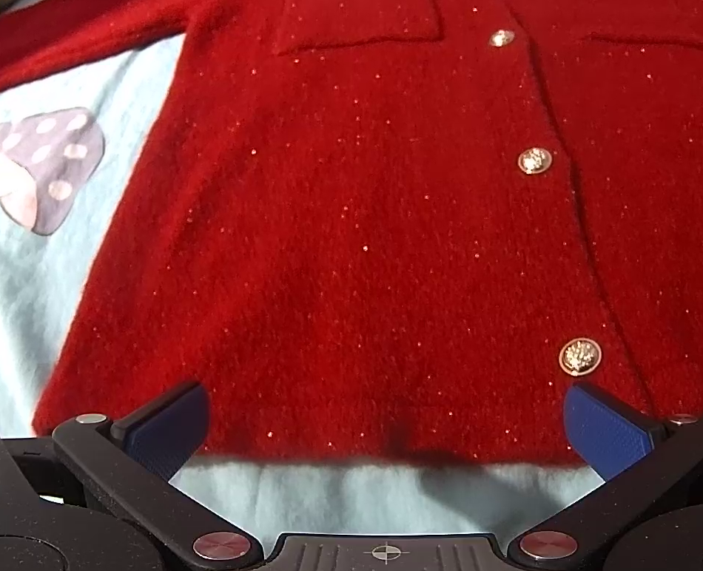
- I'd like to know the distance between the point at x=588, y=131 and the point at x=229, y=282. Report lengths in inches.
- Around 7.6 in
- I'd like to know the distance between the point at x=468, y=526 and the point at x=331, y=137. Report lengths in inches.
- Around 7.5 in
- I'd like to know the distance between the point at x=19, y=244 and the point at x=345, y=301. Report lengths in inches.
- Around 7.1 in
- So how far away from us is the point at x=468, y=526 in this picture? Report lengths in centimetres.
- Around 17.0 cm
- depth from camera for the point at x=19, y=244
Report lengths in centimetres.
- Around 25.8 cm
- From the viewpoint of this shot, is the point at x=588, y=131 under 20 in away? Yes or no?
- Yes
